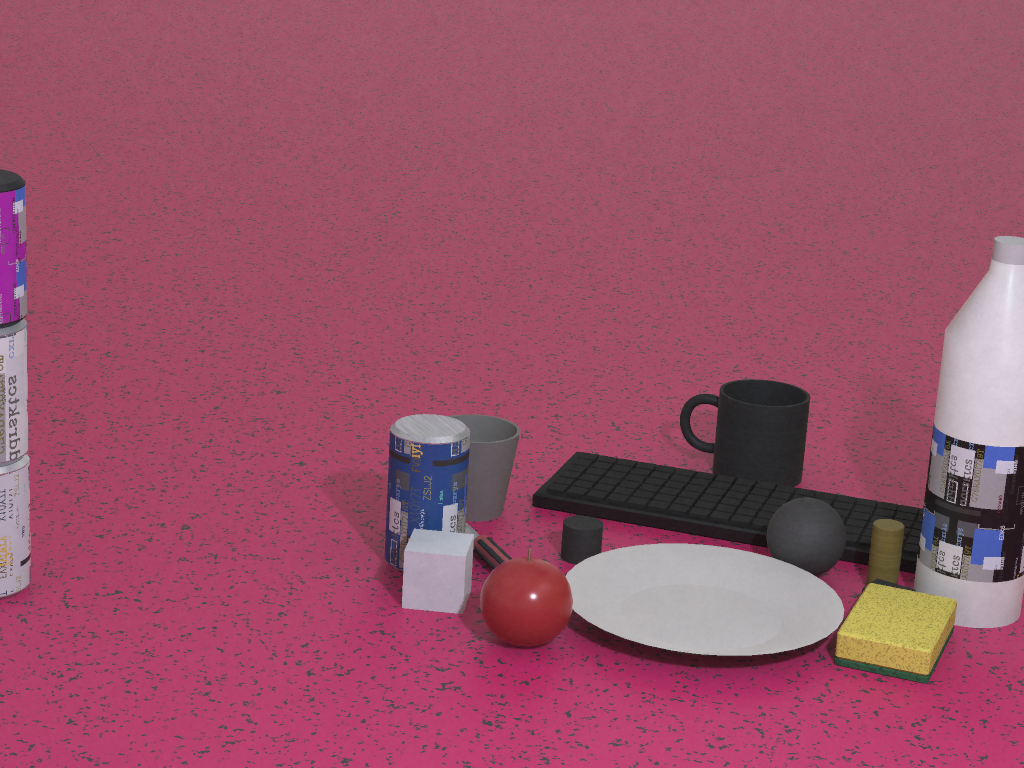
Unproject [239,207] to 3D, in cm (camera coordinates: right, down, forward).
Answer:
(-38.3, -24.8, 299.6)

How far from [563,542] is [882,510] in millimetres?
313

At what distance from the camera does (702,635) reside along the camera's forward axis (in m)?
1.668

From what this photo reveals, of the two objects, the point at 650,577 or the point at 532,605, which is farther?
the point at 650,577

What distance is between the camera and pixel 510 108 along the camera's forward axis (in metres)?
3.869

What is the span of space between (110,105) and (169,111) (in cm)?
10.8

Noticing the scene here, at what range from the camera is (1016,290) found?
1662 mm

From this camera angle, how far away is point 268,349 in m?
2.349

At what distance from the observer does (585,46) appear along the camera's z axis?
465.3cm

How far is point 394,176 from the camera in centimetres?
325.2

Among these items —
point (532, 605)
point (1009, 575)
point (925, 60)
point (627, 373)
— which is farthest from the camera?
point (925, 60)

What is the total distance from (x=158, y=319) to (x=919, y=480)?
2.947ft

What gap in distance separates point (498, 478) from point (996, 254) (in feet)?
1.571

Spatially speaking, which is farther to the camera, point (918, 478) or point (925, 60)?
point (925, 60)

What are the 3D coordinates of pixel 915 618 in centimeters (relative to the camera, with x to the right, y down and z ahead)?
(31.4, 18.3, 166.2)

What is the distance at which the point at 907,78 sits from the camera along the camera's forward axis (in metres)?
4.477

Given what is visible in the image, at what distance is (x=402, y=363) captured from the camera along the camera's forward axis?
2.328 m
